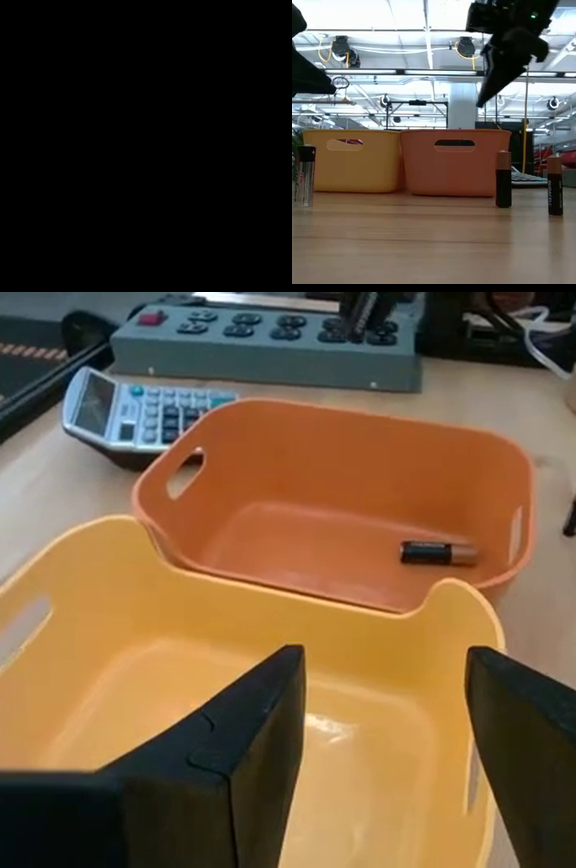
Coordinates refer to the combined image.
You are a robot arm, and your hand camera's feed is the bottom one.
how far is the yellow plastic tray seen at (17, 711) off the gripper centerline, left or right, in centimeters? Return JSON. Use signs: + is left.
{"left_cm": 15.9}

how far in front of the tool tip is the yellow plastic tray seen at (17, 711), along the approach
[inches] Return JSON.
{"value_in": 4.1}

